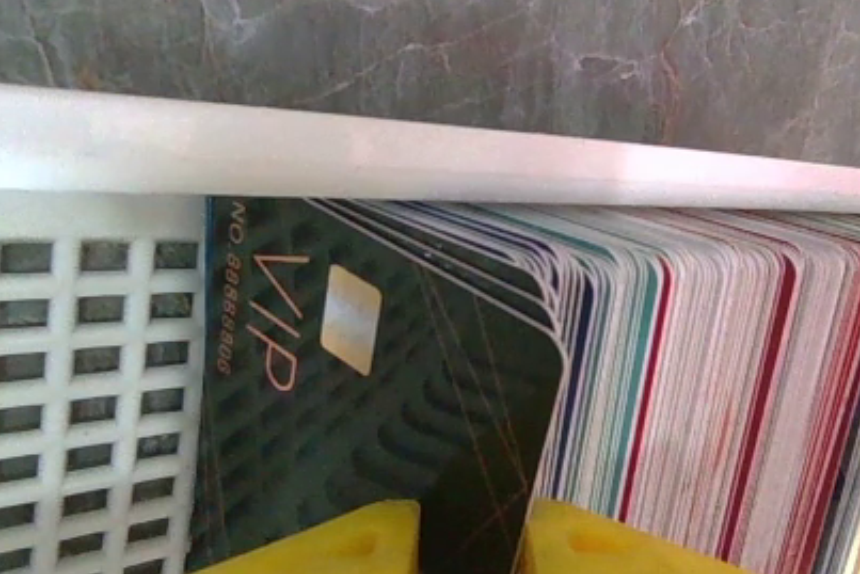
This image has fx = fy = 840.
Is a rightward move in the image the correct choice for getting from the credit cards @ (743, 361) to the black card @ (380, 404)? No
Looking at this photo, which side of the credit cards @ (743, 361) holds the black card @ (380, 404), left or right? Left
